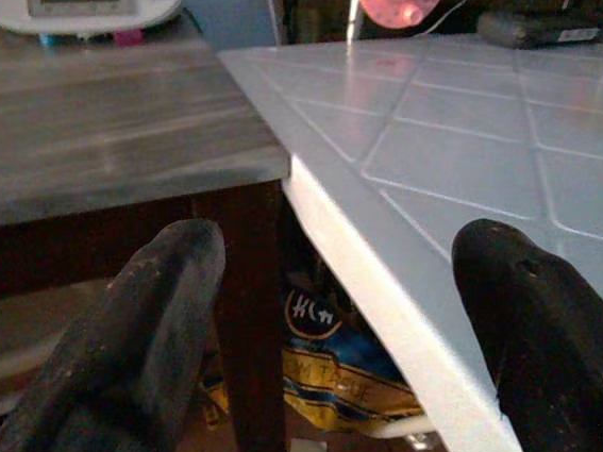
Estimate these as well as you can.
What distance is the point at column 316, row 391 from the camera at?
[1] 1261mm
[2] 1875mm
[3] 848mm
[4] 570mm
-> 3
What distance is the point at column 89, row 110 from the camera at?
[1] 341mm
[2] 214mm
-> 1
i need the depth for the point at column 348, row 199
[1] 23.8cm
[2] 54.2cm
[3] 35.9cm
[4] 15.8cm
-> 1
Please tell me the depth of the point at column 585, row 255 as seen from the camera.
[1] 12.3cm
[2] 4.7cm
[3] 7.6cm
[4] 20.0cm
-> 4
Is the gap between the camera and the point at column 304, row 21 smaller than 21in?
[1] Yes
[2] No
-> 2
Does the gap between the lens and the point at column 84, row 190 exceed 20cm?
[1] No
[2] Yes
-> 2
